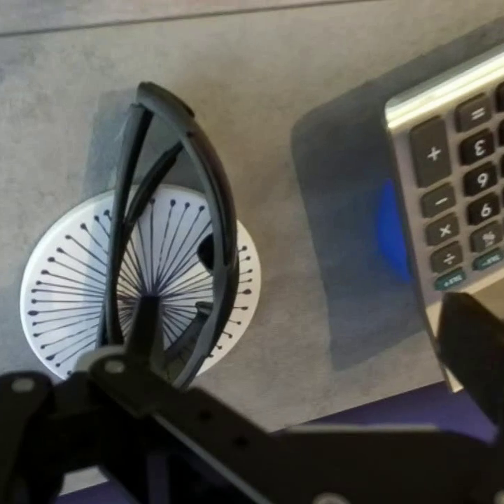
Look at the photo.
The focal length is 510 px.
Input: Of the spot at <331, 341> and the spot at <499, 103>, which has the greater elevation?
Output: It's the spot at <499, 103>.
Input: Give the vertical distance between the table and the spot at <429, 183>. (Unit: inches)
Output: Its height is 1.6 inches.
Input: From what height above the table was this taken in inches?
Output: The camera is at 7.5 inches.
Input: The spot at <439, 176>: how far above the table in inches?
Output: It's 1.6 inches up.
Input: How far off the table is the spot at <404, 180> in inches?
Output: Its height is 1.5 inches.
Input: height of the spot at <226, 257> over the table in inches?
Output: It's 1.5 inches up.
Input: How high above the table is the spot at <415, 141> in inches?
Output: It's 1.5 inches up.
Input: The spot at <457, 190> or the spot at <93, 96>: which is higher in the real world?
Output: It's the spot at <457, 190>.
